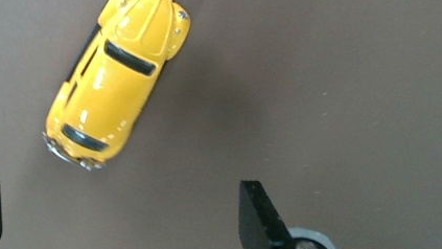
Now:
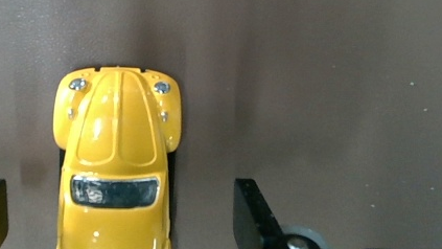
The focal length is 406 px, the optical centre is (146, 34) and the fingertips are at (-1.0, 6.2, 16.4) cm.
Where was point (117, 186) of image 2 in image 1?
[131, 57]
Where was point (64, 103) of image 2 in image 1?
out of view
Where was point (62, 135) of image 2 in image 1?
[106, 15]
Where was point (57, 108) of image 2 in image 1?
out of view
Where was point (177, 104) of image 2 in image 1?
[186, 29]
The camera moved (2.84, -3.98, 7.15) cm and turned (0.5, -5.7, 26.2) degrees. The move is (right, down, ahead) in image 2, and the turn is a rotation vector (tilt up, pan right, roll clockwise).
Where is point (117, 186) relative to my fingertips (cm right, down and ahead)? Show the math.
Match in image 1: (131, 57)
Lens distortion: small
Corrected for the turn = (131, 57) rotated by (-0.5, 5.7, -26.2) degrees = (183, 56)
Parallax in y = 56 - 186 = -130 px
Pixels from centre = 56 - 34 = 22 px
Depth = (focal length · move down - pixels from centre · move ahead) / parallax = (406 · (-3.98) - 22 · 7.15) / (-130) = (-1615.88 - 157.3) / (-130) = -1773.18 / (-130) = 13.6 cm
Right of the camera = (x - centre x) · depth / focal length = (117 - 146) · 13.6 / 406 = -1.0 cm
Down from the camera = (y - centre y) · depth / focal length = (186 - 34) · 13.6 / 406 = 5.1 cm
Offset = (right, down, depth) - fingertips = (-1.0, 5.1, 13.6) - (-1.0, 6.2, 16.4) = (0.0, -1.1, -2.8) cm
If I closed now, would that point be between the fingertips? maybe
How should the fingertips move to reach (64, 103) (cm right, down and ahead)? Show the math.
Match in image 1: out of view, so can't triangulate
Depth by eye ≈ 14.5 cm
Right of the camera = (x - centre x) · depth / focal length = (64 - 146) · 14.5 / 406 = -2.9 cm
Down from the camera = (y - centre y) · depth / focal length = (103 - 34) · 14.5 / 406 = 2.5 cm
Offset = (right, down, depth) - fingertips = (-2.9, 2.5, 14.5) - (-1.0, 6.2, 16.4) = (-1.9, -3.7, -1.9) cm
If I closed now, would that point be between the fingertips? no
